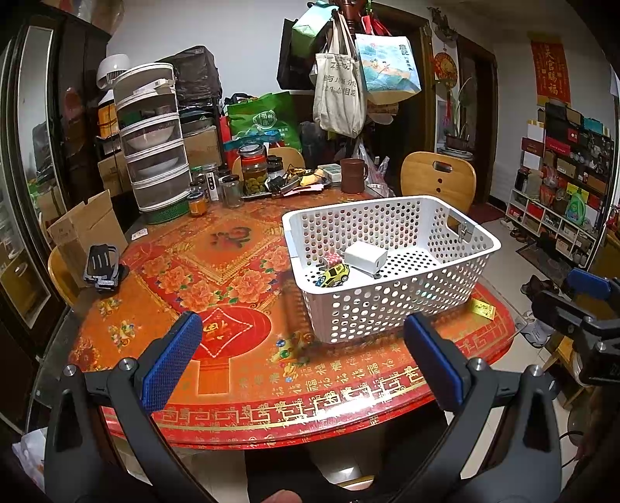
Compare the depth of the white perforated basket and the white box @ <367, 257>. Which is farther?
the white box
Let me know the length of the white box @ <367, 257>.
approx. 7.0 centimeters
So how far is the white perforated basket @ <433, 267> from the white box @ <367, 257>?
approx. 13.1 centimeters
